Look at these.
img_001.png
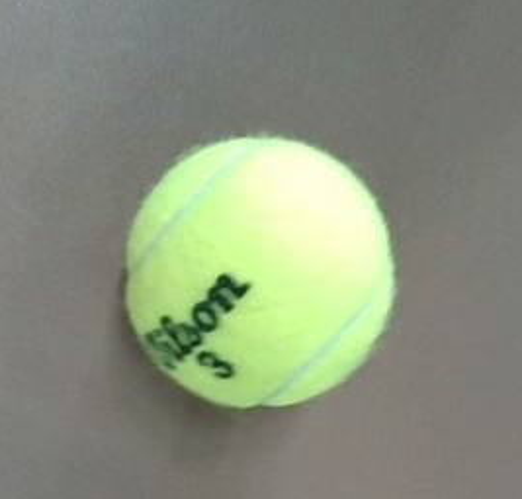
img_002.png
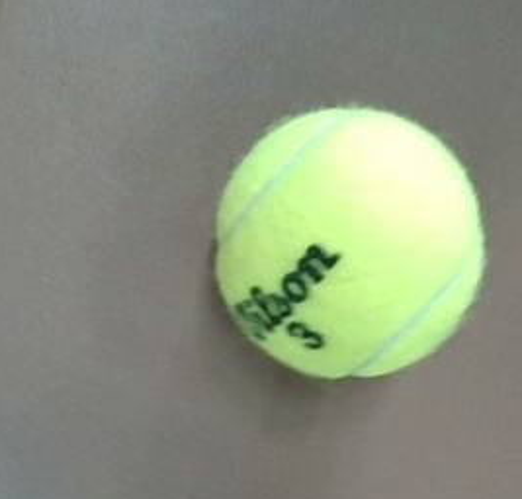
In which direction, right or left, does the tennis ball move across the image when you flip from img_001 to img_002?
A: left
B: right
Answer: B
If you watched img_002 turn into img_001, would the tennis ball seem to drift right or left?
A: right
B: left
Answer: B
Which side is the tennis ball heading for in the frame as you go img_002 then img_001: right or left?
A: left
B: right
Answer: A
